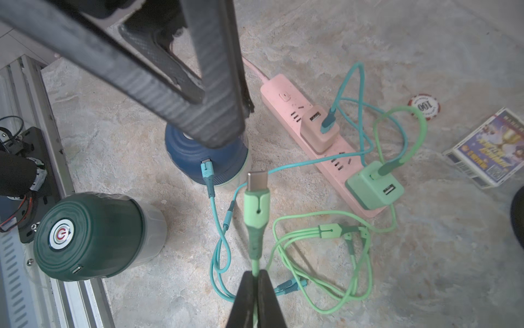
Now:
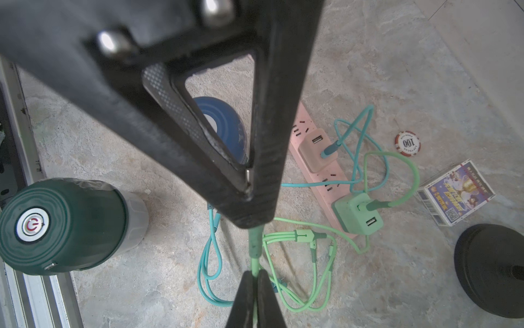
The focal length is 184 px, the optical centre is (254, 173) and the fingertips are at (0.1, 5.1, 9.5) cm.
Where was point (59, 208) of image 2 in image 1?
[81, 216]
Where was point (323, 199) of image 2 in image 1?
[336, 180]
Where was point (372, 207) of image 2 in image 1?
[384, 171]
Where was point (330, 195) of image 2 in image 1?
[342, 174]
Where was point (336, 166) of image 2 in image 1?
[344, 144]
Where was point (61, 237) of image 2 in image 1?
[84, 242]
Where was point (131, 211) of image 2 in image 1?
[148, 218]
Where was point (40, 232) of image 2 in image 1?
[67, 240]
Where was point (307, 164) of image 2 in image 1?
[311, 145]
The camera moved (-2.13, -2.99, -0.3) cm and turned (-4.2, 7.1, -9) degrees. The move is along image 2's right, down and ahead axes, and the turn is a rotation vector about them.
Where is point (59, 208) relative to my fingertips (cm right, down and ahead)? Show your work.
In image 1: (81, 216)
Lens distortion: small
Corrected for the turn = (81, 216) rotated by (4.2, -7.1, 9) degrees = (30, 174)
Shift in y = 174 - 208 = -34 px
Pixels from centre = 174 - 173 = 1 px
Depth = (focal length * move down - pixels from centre * move ahead) / shift = (184 * (-2.99) - 1 * (-0.3)) / (-34) = (-550.16 - (-0.3)) / (-34) = -549.86 / (-34) = 16.2 cm
Right of the camera: about -17.2 cm
Down from the camera: about 2.8 cm
From the fingertips = (right, down, depth) - fingertips = (-17.2, 2.8, 16.2) - (0.1, 5.1, 9.5) = (-17.3, -2.3, 6.7) cm
Between the fingers? no
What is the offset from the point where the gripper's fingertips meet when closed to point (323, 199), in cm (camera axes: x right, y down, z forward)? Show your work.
In image 1: (336, 180)
Lens distortion: small
Corrected for the turn = (336, 180) rotated by (4.2, -7.1, 9) degrees = (309, 177)
Shift in y = 177 - 199 = -22 px
Pixels from centre = 177 - 173 = 4 px
Depth = (focal length * move down - pixels from centre * move ahead) / shift = (184 * (-2.99) - 4 * (-0.3)) / (-22) = (-550.16 - (-1.2)) / (-22) = -548.96 / (-22) = 25.0 cm
Right of the camera: about 9.5 cm
Down from the camera: about 3.3 cm
From the fingertips = (right, down, depth) - fingertips = (9.5, 3.3, 25.0) - (0.1, 5.1, 9.5) = (9.4, -1.8, 15.5) cm
Between the fingers? no
